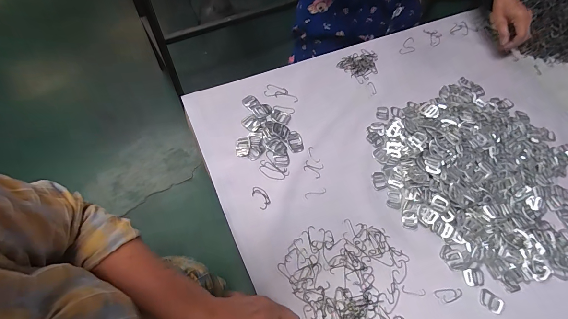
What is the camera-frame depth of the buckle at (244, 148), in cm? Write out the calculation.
Edge pixels: (243, 137), (243, 157)
True size across the line of sight: about 3.8 cm
Size in pixels = 157 - 137 = 20 px
Focal length: about 290 px
Distance from the camera = focal length * true size / size in pixels = 290 * 3.8 / 20 = 55.1 cm
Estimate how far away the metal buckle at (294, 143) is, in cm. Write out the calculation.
Edge pixels: (291, 131), (298, 152)
True size across the line of sight: about 4.3 cm
Size in pixels = sqrt((298 - 291)^2 + (152 - 131)^2) = 22 px
Distance from the camera = focal length * true size / size in pixels = 290 * 4.3 / 22 = 56.7 cm
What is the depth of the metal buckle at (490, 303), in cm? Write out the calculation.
Edge pixels: (479, 293), (503, 309)
True size across the line of sight: about 4.4 cm
Size in pixels = sqrt((503 - 479)^2 + (309 - 293)^2) = 29 px
Distance from the camera = focal length * true size / size in pixels = 290 * 4.4 / 29 = 44.0 cm
